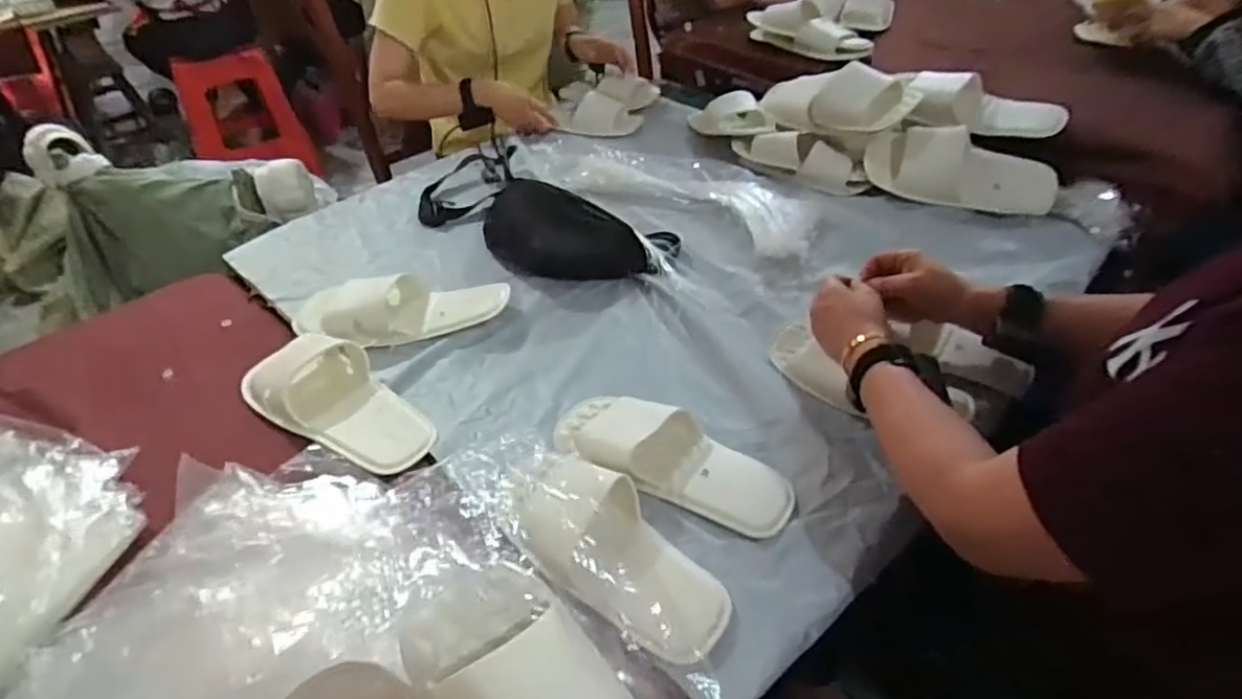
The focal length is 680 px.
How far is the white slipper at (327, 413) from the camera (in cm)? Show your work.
Edges: (261, 360), (433, 446)
True size parallel to the image plane ≈ 21.4 cm
Size in pixels = √((433 − 261)² + (446 − 360)²) = 192 px
Distance from the camera = focal length × true size / size in pixels = 680 × 21.4 / 192 = 75.8 cm
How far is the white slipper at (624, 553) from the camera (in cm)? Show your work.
Edges: (532, 464), (705, 658)
True size parallel to the image plane ≈ 23.4 cm
Size in pixels = √((705 − 532)² + (658 − 464)²) = 260 px
Distance from the camera = focal length × true size / size in pixels = 680 × 23.4 / 260 = 61.2 cm
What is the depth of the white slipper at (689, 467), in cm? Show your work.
Edges: (574, 406), (791, 514)
True size parallel to the image plane ≈ 24.3 cm
Size in pixels = √((791 − 574)² + (514 − 406)²) = 242 px
Distance from the camera = focal length × true size / size in pixels = 680 × 24.3 / 242 = 68.3 cm
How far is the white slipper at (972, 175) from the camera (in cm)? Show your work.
Edges: (863, 154), (1058, 181)
True size parallel to the image plane ≈ 28.6 cm
Size in pixels = √((1058 − 863)² + (181 − 154)²) = 197 px
Distance from the camera = focal length × true size / size in pixels = 680 × 28.6 / 197 = 98.7 cm
